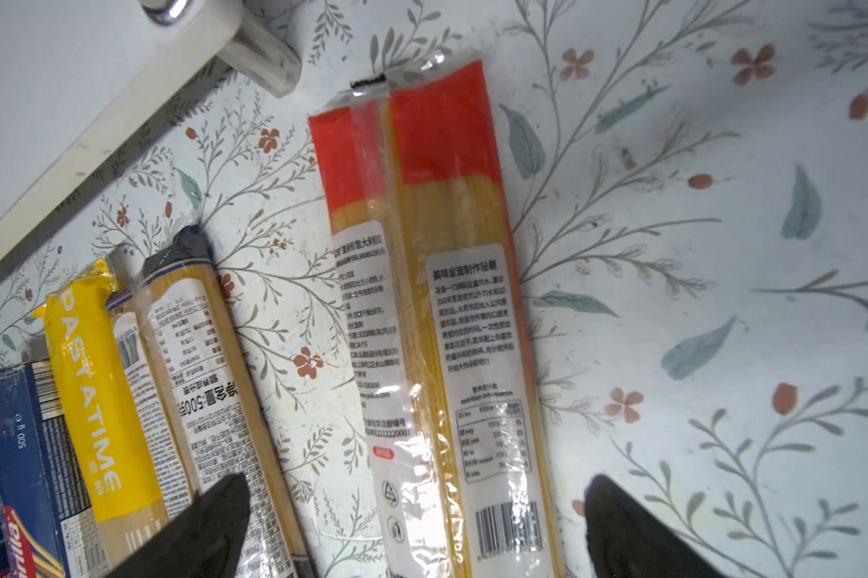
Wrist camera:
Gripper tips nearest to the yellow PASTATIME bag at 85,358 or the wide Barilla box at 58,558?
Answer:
the yellow PASTATIME bag
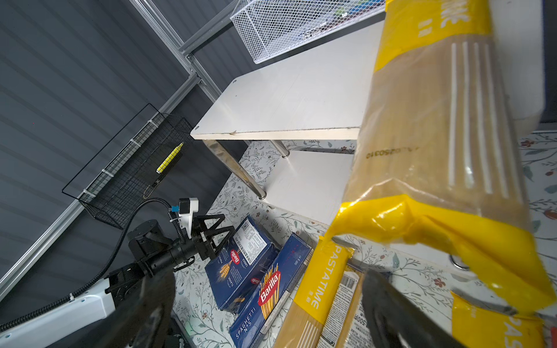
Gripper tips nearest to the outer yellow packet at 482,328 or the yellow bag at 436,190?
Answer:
the yellow bag
